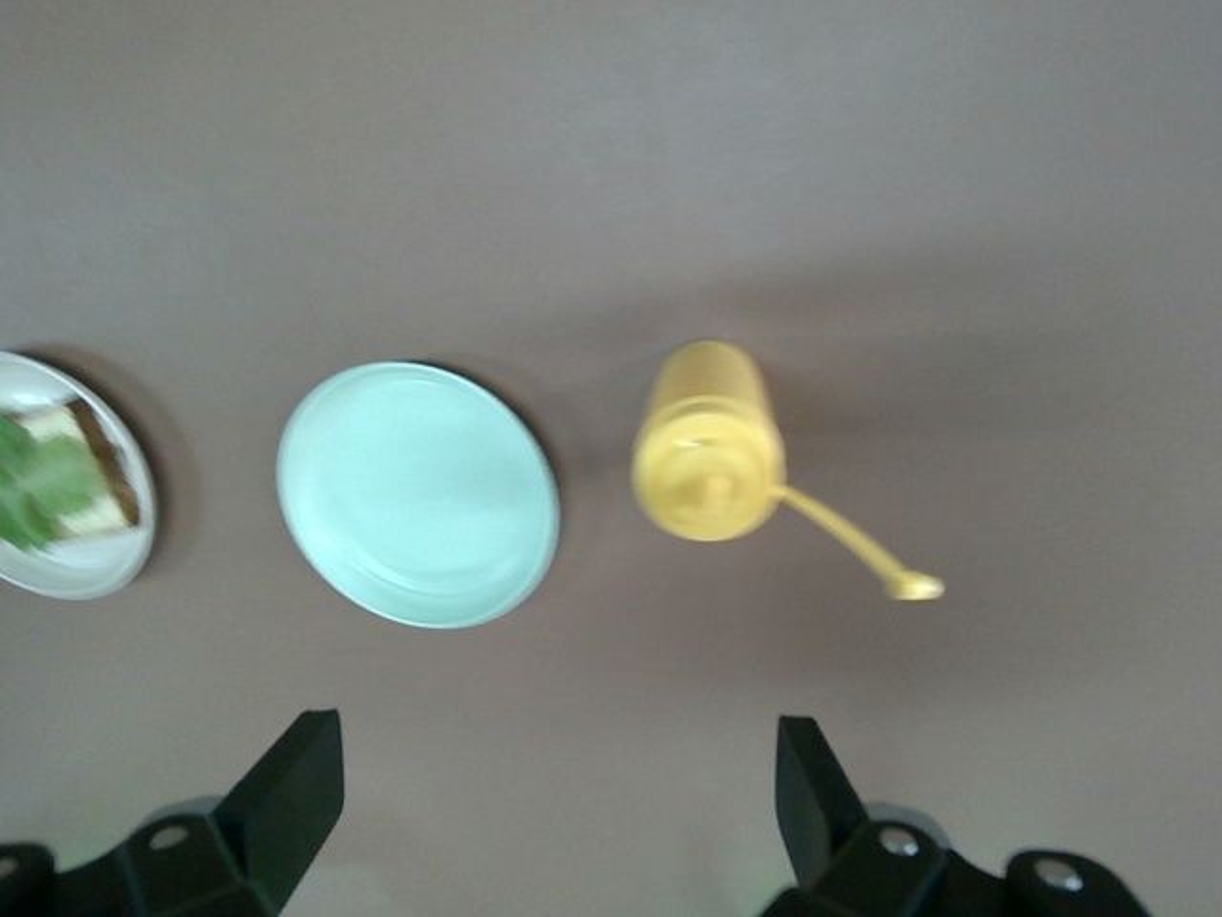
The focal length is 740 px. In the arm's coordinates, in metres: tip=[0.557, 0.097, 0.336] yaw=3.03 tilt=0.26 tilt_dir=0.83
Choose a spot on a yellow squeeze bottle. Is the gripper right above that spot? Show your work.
Yellow squeeze bottle: at (711, 447)
Where the gripper would land: (648, 470)
Gap right in the picture ≈ 0.027 m
Gap up in the picture ≈ 0.012 m
Picture right, in the arm's axes = (cos(yaw), sin(yaw)) = (cos(3.03), sin(3.03)) = (-0.994, 0.111)
Picture up, in the arm's axes = (-sin(yaw), cos(yaw)) = (-0.111, -0.994)
Move = gap right × picture right + gap up × picture up = 0.027 × (-0.994, 0.111) + 0.012 × (-0.111, -0.994) = (-0.028, -0.009) m
New position = tip + move = (0.557, 0.097) + (-0.028, -0.009) = (0.529, 0.088) m
Length of the move = √((-0.028)² + (-0.009)²) = 0.029 m
Lined up (within 0.02 m)? 0.029 ≥ 0.02, so no
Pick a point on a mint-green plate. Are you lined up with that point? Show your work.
Mint-green plate: at (417, 488)
Where the gripper would land: (648, 470)
Gap right in the picture ≈ -0.183 m
Gap up in the picture ≈ -0.079 m
Picture right, in the arm's axes = (cos(yaw), sin(yaw)) = (cos(3.03), sin(3.03)) = (-0.994, 0.111)
Picture up, in the arm's axes = (-sin(yaw), cos(yaw)) = (-0.111, -0.994)
Move = gap right × picture right + gap up × picture up = -0.183 × (-0.994, 0.111) + (-0.079) × (-0.111, -0.994) = (0.191, 0.058) m
New position = tip + move = (0.557, 0.097) + (0.191, 0.058) = (0.748, 0.155) m
Length of the move = √(0.191² + 0.058²) = 0.200 m
Lined up (within 0.02 m)? 0.200 ≥ 0.02, so no
